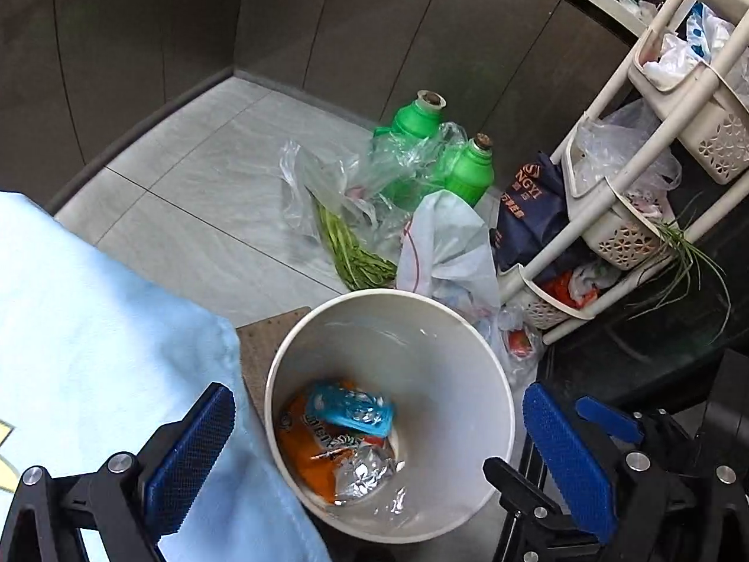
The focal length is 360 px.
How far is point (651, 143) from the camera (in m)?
0.412
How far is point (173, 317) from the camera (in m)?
0.151
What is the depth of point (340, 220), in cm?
86.7
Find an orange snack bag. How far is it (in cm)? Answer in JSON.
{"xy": [305, 453], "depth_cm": 38.4}
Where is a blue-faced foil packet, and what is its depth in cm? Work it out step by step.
Location: (353, 412)
Edge pixels: (307, 395), (392, 421)
Size in pixels = sqrt((392 - 307)**2 + (421 - 395)**2) = 89 px
Real size ~ 10.4 cm
Distance = focal length * real size / size in pixels = 360 * 10.4 / 89 = 42.1 cm
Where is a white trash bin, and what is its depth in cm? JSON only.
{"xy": [450, 329], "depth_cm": 31.0}
